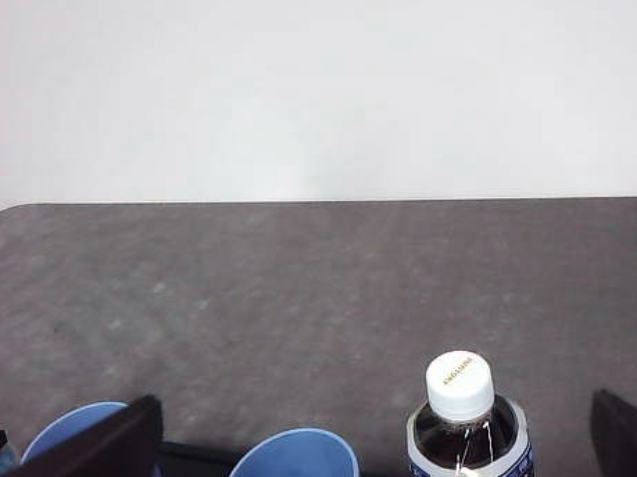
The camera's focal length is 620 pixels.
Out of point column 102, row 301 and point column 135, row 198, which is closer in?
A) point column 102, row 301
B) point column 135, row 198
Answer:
A
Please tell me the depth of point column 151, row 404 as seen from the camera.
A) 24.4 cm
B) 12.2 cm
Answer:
B
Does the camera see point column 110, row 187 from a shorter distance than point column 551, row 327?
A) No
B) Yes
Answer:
A
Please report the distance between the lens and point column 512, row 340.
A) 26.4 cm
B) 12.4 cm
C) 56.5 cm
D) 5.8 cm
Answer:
C
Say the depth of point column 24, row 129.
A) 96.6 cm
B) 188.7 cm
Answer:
A
